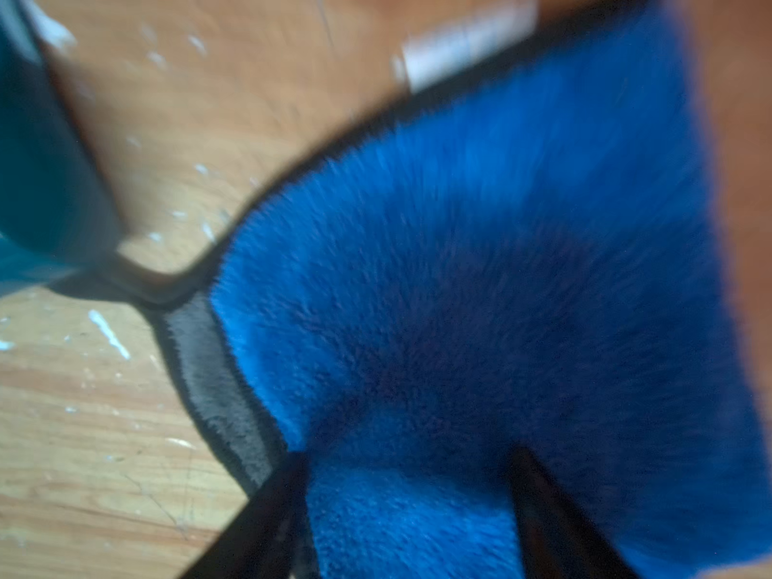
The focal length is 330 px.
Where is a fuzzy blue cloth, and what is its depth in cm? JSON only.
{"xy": [466, 296], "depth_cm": 9.5}
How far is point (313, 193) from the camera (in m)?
0.092
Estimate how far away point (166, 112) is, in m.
0.092
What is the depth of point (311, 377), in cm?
9.9
